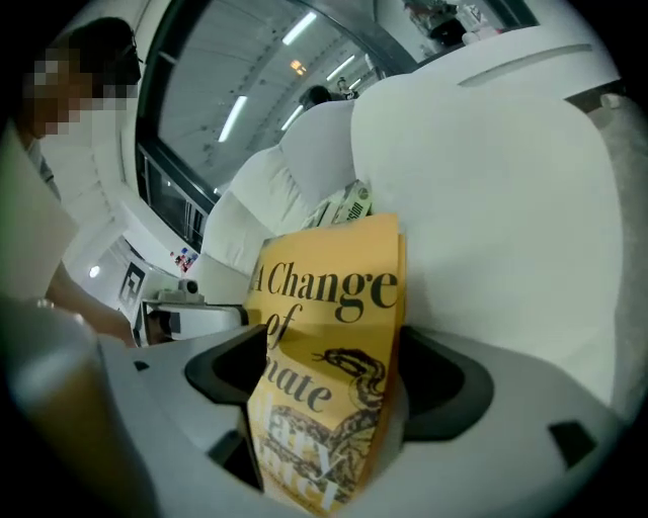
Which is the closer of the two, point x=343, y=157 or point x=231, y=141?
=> Point x=343, y=157
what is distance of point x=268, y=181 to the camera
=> 402 millimeters
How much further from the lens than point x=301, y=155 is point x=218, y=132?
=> 1962 millimeters
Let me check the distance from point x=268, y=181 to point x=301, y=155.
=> 129 millimeters
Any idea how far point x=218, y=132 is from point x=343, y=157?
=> 4084 millimeters
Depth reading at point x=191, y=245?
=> 1555 millimeters
